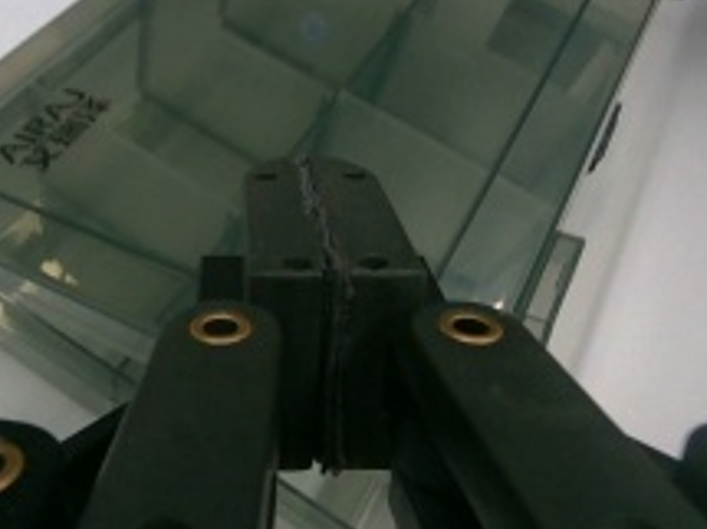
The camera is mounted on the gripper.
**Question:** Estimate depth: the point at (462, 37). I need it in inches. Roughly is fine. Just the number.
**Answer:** 9

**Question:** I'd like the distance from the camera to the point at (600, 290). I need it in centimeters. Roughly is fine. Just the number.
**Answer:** 24

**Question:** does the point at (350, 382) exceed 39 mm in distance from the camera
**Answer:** yes

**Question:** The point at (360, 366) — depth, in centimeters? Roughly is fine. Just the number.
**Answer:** 9

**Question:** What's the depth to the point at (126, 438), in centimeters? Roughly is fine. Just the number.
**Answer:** 6

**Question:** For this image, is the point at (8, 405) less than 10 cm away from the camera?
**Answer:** no

